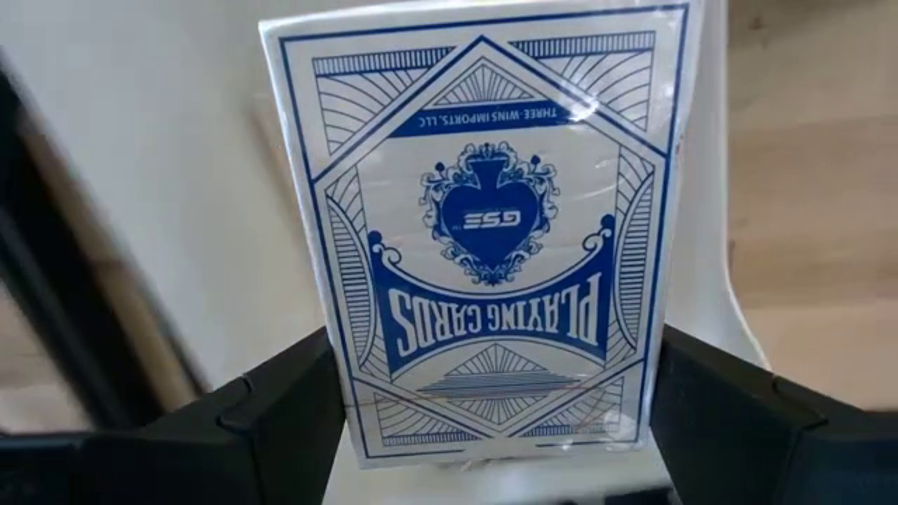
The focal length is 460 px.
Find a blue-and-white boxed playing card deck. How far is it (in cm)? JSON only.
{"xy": [484, 114], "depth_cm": 7.1}
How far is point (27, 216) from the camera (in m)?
0.181
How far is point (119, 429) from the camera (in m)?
0.220
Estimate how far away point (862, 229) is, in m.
0.179
